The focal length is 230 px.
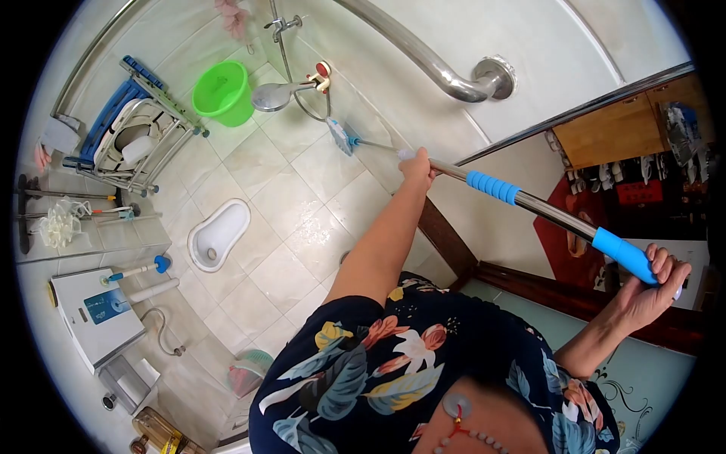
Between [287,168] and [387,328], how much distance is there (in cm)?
122.1

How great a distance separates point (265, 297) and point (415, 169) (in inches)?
45.61

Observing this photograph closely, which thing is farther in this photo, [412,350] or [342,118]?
[342,118]

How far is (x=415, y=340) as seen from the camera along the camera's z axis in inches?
6.91

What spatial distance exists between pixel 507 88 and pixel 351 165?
1.051m

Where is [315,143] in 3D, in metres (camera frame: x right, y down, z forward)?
(-0.306, -0.407, 1.261)

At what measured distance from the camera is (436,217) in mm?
1313

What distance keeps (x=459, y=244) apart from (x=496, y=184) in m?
1.030

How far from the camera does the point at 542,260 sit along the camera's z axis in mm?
1498

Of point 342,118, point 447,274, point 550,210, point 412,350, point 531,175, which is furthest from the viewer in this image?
point 531,175

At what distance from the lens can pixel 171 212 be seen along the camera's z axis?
3.624 ft

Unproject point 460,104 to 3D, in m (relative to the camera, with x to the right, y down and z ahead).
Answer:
(0.175, -0.214, 0.391)

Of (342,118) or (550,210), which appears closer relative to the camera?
(550,210)

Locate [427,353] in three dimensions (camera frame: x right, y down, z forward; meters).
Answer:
(0.048, 0.115, 0.166)

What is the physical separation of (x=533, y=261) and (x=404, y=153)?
155.4cm

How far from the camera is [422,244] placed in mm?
1285

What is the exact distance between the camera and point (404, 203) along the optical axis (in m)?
0.401

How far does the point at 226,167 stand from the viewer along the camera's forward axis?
1.192 metres

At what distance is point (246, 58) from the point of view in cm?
112.1

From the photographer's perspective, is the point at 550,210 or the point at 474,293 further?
the point at 474,293

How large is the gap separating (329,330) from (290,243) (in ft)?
3.748

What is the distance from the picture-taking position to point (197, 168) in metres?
1.154

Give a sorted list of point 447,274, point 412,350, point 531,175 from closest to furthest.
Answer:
1. point 412,350
2. point 447,274
3. point 531,175
